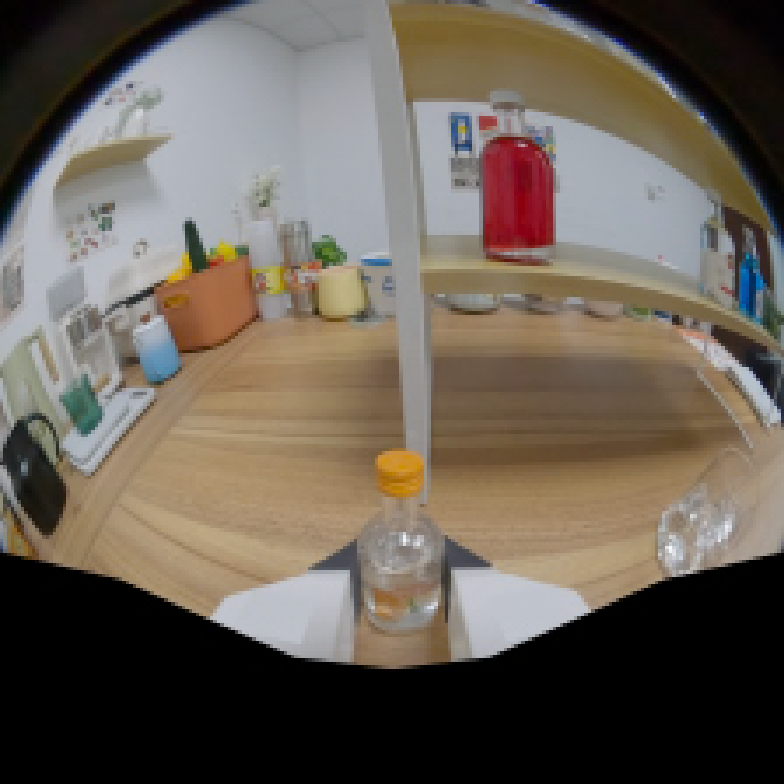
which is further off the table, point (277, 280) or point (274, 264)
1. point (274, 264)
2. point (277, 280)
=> 1
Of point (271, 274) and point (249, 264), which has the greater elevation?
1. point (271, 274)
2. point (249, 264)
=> 2
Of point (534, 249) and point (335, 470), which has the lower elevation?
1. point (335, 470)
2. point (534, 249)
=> 1
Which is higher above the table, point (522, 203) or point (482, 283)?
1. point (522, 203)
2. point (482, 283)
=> 1
